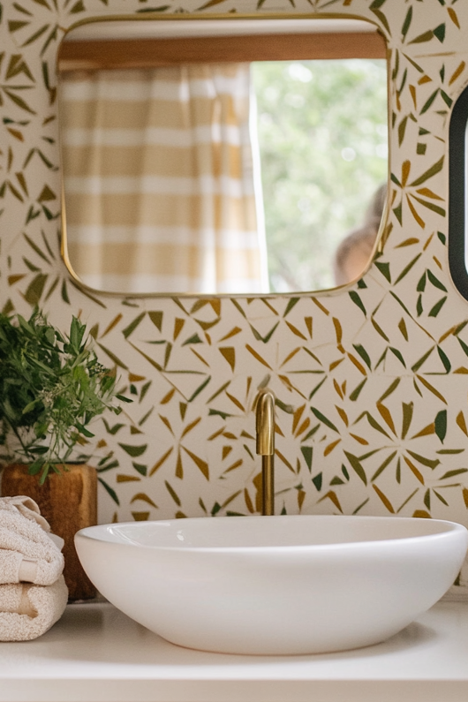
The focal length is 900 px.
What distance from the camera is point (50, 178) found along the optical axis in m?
1.54

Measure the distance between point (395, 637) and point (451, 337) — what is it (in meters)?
0.55

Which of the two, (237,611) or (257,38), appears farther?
(257,38)

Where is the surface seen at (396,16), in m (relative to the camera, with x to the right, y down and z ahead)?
(0.27, -0.56, 1.54)

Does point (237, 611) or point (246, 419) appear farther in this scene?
point (246, 419)

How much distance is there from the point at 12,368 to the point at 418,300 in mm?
663

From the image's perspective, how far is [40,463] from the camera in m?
1.30

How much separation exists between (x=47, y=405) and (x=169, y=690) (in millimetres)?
572

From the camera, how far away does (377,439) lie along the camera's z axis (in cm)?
149

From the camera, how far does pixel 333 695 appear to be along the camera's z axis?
0.92m

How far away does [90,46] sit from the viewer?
153cm

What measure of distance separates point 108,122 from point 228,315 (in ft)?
1.26

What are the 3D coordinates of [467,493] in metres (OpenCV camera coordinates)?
(0.37, 0.23, 1.47)

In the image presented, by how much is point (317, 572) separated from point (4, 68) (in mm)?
1056

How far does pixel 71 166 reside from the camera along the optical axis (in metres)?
1.52

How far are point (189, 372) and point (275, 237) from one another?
0.26 m

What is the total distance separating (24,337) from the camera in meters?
1.33

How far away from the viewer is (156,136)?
59.5 inches

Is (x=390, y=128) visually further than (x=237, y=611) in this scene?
Yes

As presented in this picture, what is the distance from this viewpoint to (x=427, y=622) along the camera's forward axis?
124cm

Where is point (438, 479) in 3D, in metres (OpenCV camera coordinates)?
(0.33, 0.21, 1.48)
